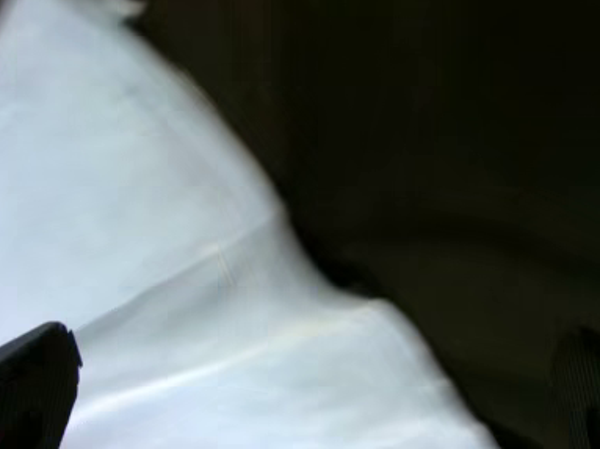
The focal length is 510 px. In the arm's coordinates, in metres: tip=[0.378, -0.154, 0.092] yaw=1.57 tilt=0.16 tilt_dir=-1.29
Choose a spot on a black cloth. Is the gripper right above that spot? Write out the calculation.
Black cloth: pixel (500, 63)
Spot straight below the gripper: (358, 139)
Gap right in the picture ≈ 0.043 m
Gap up in the picture ≈ 0.031 m
Picture right, in the arm's axes = (cos(yaw), sin(yaw)) = (cos(1.57), sin(1.57)) = (0.001, 1.000)
Picture up, in the arm's axes = (-sin(yaw), cos(yaw)) = (-1.000, 0.001)
Move = gap right · picture right + gap up · picture up = 0.043 · (0.001, 1.000) + 0.031 · (-1.000, 0.001) = (-0.031, 0.043) m
New position = tip + move = (0.378, -0.154) + (-0.031, 0.043) = (0.347, -0.111) m
Distance to move = √((-0.031)² + 0.043²) = 0.053 m
Lined up (within 0.02 m)? 0.053 ≥ 0.02, so no
